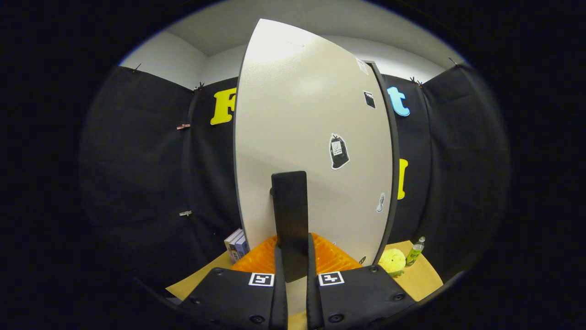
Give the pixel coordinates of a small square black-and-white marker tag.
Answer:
(261, 279)

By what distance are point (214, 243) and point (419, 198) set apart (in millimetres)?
1560

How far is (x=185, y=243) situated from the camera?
2.339 feet

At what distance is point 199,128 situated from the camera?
85.5 cm

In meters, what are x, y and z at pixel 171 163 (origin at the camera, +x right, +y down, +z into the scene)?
(-0.831, -0.055, 0.748)

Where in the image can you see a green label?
(415, 253)

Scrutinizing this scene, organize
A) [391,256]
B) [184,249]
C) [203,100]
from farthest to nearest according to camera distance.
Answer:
[203,100], [184,249], [391,256]

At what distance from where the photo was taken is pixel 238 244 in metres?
0.486

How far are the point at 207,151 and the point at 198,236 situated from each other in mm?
738

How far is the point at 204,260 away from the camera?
813 mm

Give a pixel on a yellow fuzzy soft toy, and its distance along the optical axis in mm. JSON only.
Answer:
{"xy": [393, 261], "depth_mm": 411}

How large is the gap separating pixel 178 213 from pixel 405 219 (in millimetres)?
1591

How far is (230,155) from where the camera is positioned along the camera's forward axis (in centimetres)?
84.7

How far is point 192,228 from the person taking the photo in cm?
81.9

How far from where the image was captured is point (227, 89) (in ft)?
2.703

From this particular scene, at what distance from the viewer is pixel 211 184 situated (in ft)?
2.837

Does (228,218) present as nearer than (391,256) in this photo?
No

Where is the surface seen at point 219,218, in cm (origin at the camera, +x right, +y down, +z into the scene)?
(-51.6, 37.0, 87.4)

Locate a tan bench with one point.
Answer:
(423,279)

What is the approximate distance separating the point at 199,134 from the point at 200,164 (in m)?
0.247
